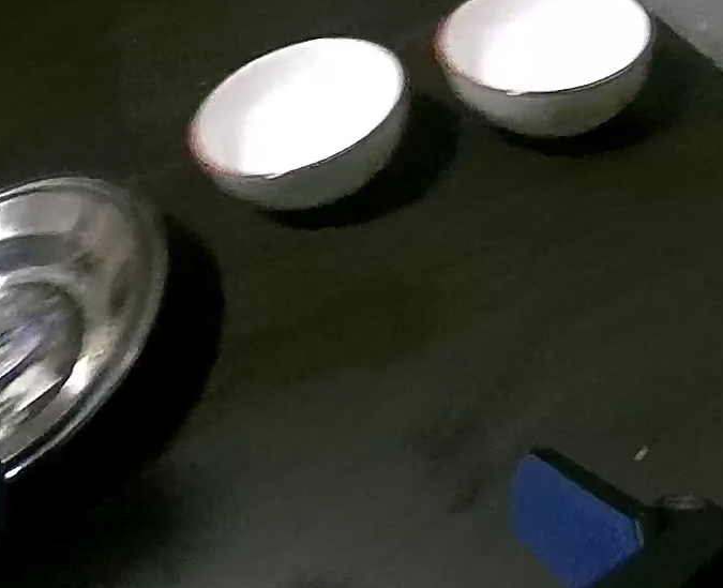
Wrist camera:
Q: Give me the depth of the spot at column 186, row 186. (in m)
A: 0.352 meters
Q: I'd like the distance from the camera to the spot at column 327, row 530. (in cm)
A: 22.8 centimeters
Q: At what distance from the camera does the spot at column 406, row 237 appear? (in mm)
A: 297 millimeters
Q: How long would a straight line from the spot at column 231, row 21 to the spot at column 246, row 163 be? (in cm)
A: 17.1 centimeters
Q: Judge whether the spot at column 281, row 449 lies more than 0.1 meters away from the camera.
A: yes
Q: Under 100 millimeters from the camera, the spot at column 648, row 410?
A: no
